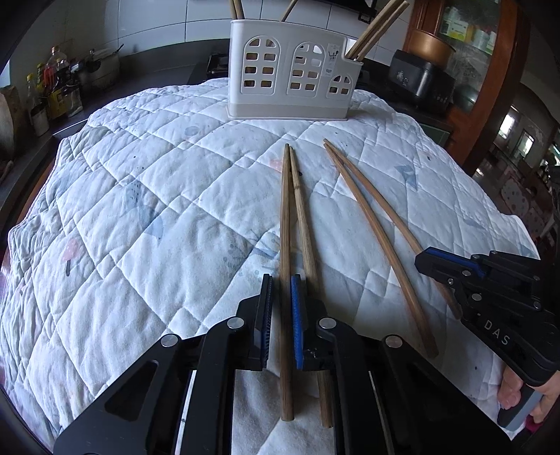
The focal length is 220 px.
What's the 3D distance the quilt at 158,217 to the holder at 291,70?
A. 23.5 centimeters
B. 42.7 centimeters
A.
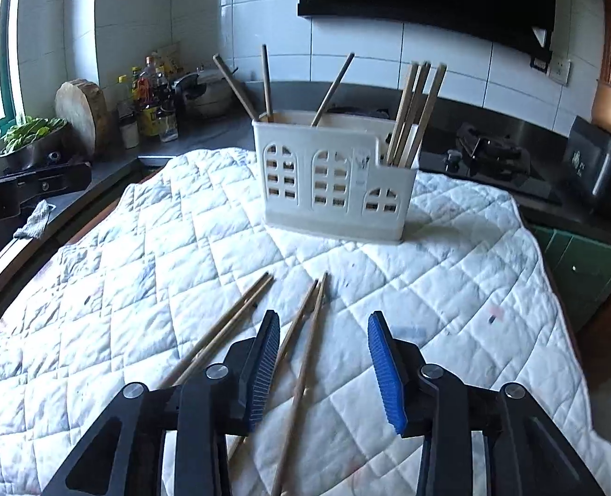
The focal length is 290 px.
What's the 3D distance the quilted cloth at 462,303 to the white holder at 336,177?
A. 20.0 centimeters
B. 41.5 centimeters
A.
